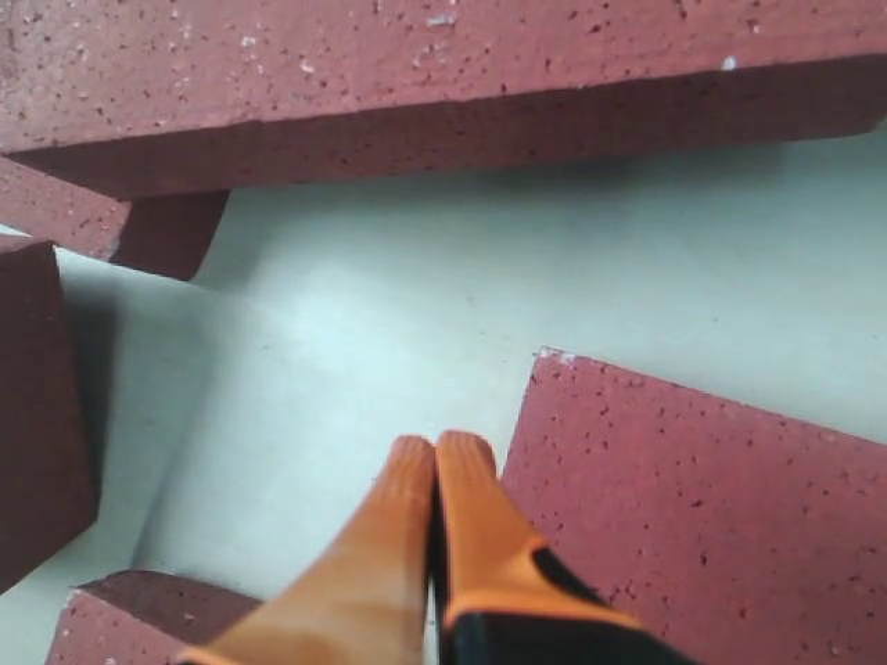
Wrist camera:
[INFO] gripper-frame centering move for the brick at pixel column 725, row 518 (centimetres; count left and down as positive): [-7, 4]
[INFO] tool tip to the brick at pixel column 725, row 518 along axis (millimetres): 45
